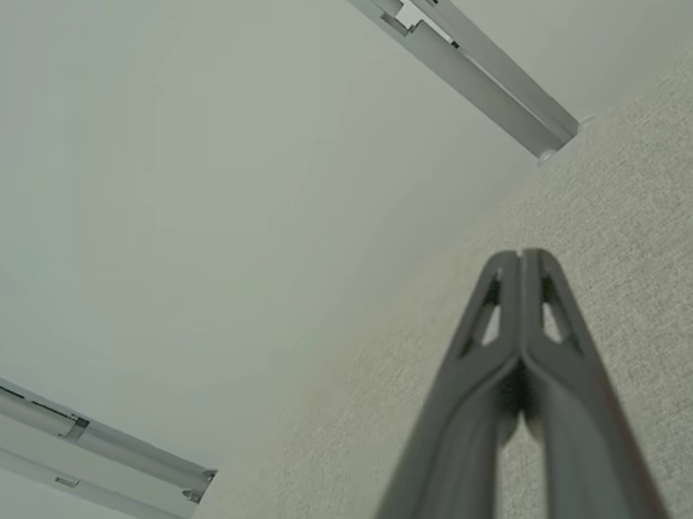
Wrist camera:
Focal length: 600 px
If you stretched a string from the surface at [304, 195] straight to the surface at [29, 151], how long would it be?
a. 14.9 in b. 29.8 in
a.
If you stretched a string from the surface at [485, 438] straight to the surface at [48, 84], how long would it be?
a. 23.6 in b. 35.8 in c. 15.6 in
b.
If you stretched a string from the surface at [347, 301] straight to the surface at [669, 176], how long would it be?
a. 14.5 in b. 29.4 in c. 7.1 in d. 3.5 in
b.
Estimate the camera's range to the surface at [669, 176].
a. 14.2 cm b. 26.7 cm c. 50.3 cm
b.
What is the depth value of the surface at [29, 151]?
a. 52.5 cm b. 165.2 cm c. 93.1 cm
c.
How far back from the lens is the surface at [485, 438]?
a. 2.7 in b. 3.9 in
a.
